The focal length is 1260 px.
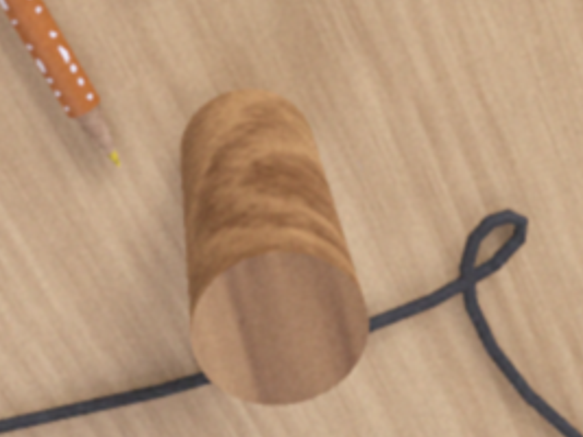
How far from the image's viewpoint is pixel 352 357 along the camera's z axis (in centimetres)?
20.5

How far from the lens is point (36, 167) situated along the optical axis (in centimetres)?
26.1

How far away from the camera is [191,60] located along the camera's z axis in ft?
0.83

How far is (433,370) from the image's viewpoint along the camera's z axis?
294mm

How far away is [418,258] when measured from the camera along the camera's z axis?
0.920 ft

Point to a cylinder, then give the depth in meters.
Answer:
(265, 254), 0.195 meters

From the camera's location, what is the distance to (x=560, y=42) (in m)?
0.26
